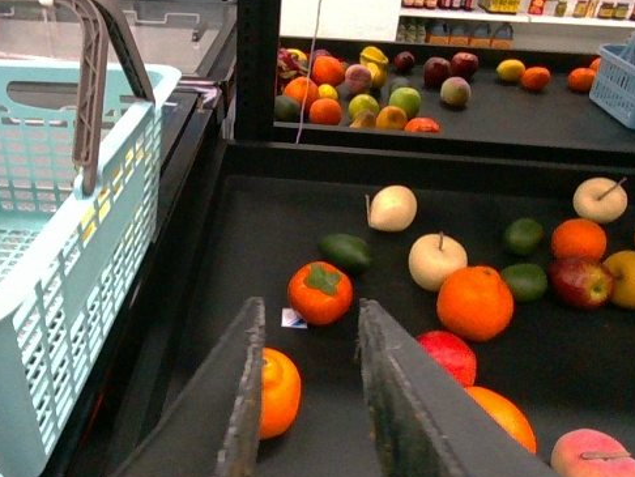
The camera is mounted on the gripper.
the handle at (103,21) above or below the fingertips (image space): Above.
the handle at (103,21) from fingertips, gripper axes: Left by 0.11 metres / up by 0.01 metres / forward by 0.26 metres.
